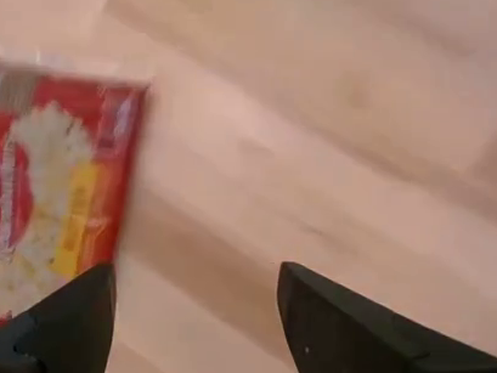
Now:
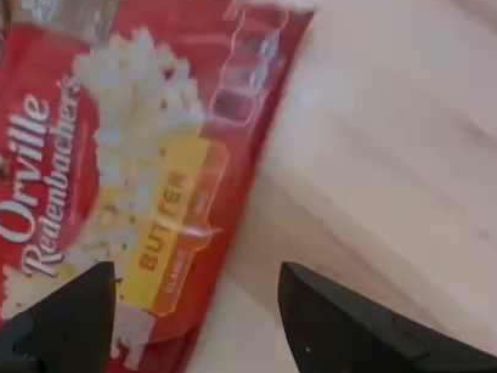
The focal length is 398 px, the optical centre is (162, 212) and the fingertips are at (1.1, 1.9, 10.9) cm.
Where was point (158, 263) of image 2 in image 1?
[75, 245]
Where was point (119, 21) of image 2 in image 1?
[36, 99]
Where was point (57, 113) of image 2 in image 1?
[2, 159]
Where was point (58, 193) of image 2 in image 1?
[7, 209]
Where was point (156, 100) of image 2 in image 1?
[63, 145]
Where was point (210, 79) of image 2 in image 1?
[94, 129]
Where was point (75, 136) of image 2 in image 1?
[15, 172]
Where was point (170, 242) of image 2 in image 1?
[81, 231]
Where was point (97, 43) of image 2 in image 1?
[24, 113]
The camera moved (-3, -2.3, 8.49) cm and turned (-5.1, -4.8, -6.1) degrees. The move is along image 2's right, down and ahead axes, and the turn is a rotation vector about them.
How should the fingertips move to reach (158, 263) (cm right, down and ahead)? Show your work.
Same point in image 1: (75, 245)
Lens distortion: small
Without the rotation = (75, 245) rotated by (5.1, 4.8, 6.1) degrees = (108, 202)
Shift in y = 202 - 263 = -61 px
Pixels from centre = 202 - 212 = -10 px
Depth = (focal length · move down - pixels from centre · move ahead) / shift = (398 · (-2.3) - (-10) · 8.49) / (-61) = (-915.4 - (-84.9)) / (-61) = -830.5 / (-61) = 13.6 cm
Right of the camera = (x - centre x) · depth / focal length = (158 - 162) · 13.6 / 398 = -0.1 cm
Down from the camera = (y - centre y) · depth / focal length = (263 - 212) · 13.6 / 398 = 1.7 cm
Offset = (right, down, depth) - fingertips = (-0.1, 1.7, 13.6) - (1.1, 1.9, 10.9) = (-1.2, -0.2, 2.7) cm
Between the fingers? no
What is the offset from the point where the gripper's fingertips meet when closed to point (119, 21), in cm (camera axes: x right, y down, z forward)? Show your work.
Same point in image 1: (36, 99)
Lens distortion: small
Without the rotation = (36, 99) rotated by (5.1, 4.8, 6.1) degrees = (83, 51)
Shift in x = 83 - 119 = -36 px
Pixels from centre = 83 - 162 = -79 px
Depth = (focal length · move right - pixels from centre · move ahead) / shift = (398 · (-3) - (-79) · 8.49) / (-36) = (-1194 - (-670.71)) / (-36) = -523.29 / (-36) = 14.5 cm
Right of the camera = (x - centre x) · depth / focal length = (119 - 162) · 14.5 / 398 = -1.6 cm
Down from the camera = (y - centre y) · depth / focal length = (21 - 212) · 14.5 / 398 = -7.0 cm
Offset = (right, down, depth) - fingertips = (-1.6, -7.0, 14.5) - (1.1, 1.9, 10.9) = (-2.7, -8.9, 3.6) cm
Between the fingers? no
